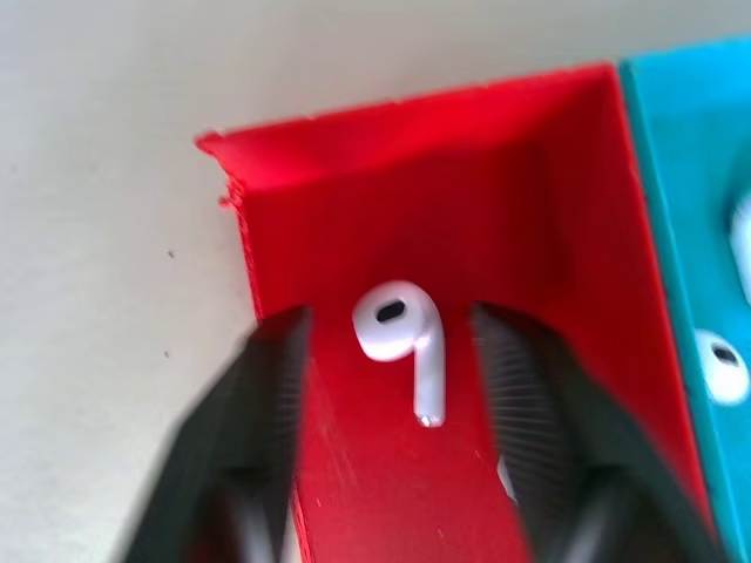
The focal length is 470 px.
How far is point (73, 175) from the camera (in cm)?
12.1
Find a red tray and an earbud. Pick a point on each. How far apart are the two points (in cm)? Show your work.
Red tray: at (496, 192), depth ≈ 11.2 cm
Earbud: at (397, 319), depth ≈ 10.4 cm
Offset across the image ≈ 3.9 cm
Depth offset = 11.2 - 10.4 = 0.8 cm
Total distance = √(offset across the image² + depth offset²) = √(3.9² + 0.8²) = 4.0 cm
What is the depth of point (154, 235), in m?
0.119
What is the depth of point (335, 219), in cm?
11.2
